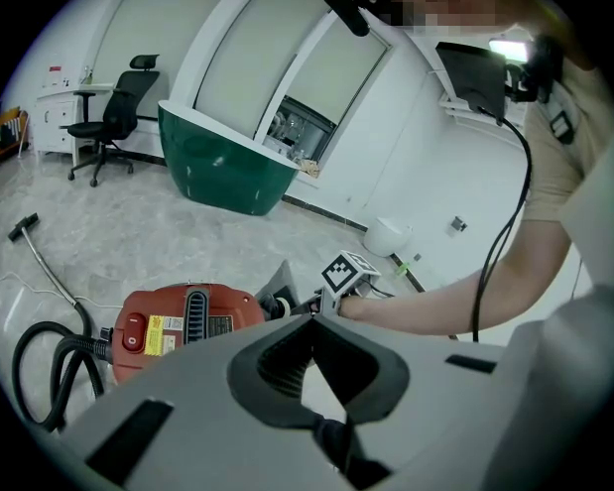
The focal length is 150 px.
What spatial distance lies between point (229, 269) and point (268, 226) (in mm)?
584

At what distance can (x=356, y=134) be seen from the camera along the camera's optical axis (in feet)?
4.999

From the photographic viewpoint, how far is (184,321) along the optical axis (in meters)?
0.151

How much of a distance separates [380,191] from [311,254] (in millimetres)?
1685

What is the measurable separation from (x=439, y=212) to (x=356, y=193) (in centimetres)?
125.9

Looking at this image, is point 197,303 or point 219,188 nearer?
point 197,303

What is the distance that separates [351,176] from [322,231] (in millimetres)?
900

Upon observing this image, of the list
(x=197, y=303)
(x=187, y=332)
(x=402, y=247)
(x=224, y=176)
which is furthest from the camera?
(x=402, y=247)

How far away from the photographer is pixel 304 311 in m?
0.283

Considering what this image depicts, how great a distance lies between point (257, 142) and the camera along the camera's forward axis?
4.552 feet

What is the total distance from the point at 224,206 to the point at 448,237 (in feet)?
8.570

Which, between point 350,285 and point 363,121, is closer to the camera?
point 350,285

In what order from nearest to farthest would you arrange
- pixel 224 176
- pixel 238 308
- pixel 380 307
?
pixel 380 307 → pixel 238 308 → pixel 224 176

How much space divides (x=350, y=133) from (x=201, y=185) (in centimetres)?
167.7

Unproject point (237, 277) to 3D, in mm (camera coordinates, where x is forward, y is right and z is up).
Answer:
(764, -375, -172)

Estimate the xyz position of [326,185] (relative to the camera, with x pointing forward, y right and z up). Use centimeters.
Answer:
(190.5, 26.2, 79.3)

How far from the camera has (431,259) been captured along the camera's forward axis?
67.43 inches

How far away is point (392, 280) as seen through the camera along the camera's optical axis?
1.665 metres

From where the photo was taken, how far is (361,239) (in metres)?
2.212

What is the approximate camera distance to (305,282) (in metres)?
0.984

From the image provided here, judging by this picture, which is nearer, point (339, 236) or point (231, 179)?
point (231, 179)

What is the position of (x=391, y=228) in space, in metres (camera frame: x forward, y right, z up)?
(1.766, 1.079, 0.216)

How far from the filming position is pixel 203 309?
0.173 m
